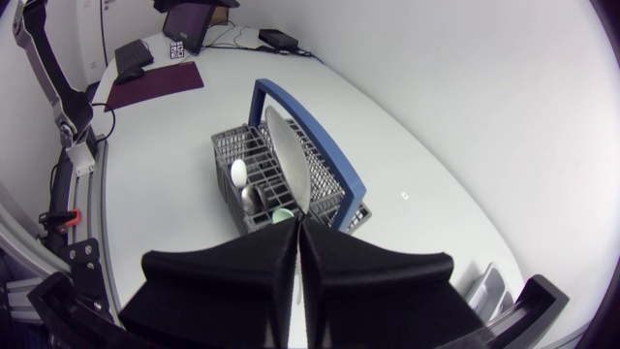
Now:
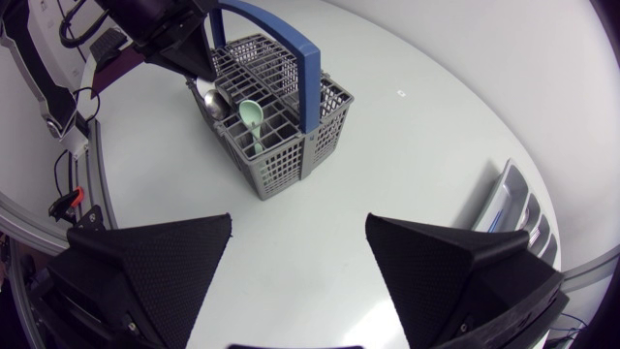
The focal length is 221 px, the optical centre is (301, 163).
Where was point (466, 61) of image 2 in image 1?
[468, 164]
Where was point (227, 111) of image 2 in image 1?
[257, 207]
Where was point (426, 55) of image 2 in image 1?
[432, 154]
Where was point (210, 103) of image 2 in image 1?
[245, 196]
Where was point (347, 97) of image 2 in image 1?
[366, 213]
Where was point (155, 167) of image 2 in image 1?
[161, 220]
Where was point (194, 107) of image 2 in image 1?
[210, 170]
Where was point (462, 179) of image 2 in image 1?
hidden
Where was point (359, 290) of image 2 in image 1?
out of view
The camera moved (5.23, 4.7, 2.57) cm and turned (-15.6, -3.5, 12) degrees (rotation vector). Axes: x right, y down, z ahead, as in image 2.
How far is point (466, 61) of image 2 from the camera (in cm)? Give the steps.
Same point in image 1: (468, 164)
Lens distortion: too large to triangulate
Depth by eye ~ 45.9 cm
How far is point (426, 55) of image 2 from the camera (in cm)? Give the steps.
Same point in image 1: (432, 154)
Lens distortion: too large to triangulate
Depth by eye ~ 54.9 cm
